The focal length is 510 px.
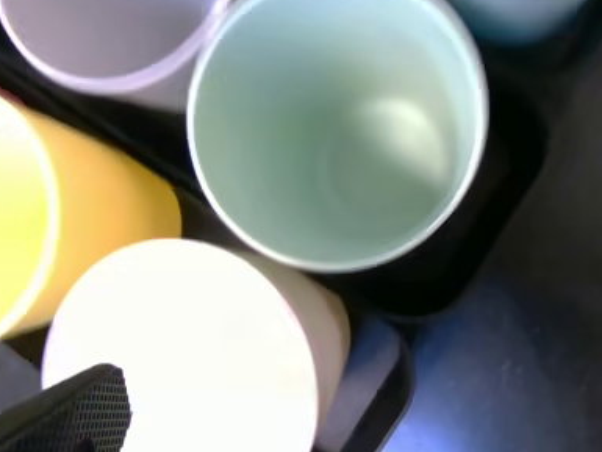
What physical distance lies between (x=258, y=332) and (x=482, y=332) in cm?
10.4

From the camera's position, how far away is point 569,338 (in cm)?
17.8

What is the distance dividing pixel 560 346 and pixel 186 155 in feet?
0.552

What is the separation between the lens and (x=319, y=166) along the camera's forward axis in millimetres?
200

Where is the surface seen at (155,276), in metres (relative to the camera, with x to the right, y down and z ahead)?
(-0.035, 0.012, 0.131)

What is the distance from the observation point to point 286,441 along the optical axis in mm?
121

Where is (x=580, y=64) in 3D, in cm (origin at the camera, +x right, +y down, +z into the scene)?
(10.3, -6.0, 17.5)

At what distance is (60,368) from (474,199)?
14.4cm

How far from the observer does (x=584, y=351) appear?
17.7 centimetres

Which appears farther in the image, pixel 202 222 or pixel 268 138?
pixel 202 222

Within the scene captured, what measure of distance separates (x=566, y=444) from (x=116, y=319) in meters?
0.165

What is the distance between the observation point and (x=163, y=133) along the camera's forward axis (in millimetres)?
228

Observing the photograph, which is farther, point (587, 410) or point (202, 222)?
point (202, 222)

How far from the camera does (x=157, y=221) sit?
203mm

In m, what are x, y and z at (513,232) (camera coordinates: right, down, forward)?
(0.081, 0.002, 0.185)

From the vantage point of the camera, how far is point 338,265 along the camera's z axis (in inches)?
4.78

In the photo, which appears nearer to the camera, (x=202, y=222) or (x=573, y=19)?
(x=573, y=19)

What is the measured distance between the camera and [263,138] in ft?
0.554

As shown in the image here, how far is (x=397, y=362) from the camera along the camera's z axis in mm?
200

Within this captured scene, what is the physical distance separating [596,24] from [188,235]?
0.591 ft

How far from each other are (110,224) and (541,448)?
175mm
